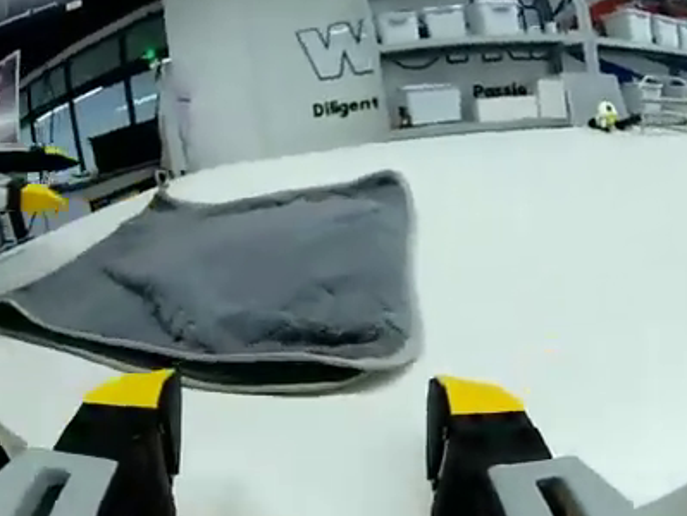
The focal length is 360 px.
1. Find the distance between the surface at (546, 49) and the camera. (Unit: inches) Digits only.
89.6
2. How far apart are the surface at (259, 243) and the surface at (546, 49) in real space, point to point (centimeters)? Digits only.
309.5
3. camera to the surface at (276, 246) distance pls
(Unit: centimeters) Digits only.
32.4
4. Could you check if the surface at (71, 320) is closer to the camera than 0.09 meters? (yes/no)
no
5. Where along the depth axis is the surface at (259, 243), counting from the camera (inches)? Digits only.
13.3
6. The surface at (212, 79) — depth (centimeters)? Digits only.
253.7
